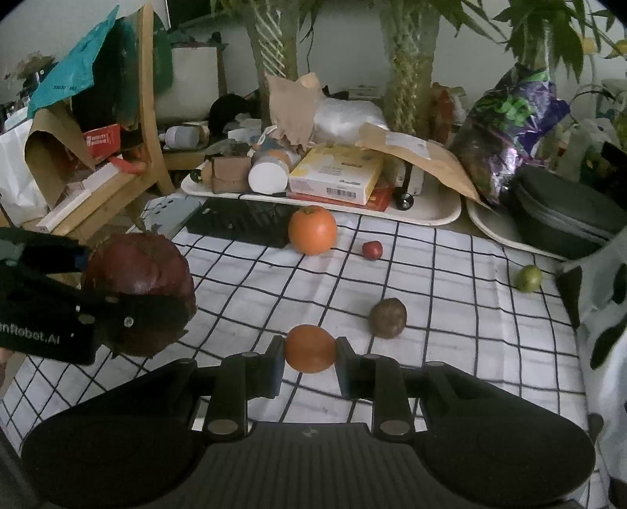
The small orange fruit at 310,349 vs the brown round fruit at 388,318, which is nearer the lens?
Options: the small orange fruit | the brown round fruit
the small orange fruit
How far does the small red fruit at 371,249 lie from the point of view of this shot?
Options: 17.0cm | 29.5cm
29.5cm
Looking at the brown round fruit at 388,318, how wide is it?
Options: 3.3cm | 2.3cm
3.3cm
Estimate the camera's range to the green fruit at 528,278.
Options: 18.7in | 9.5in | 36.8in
9.5in
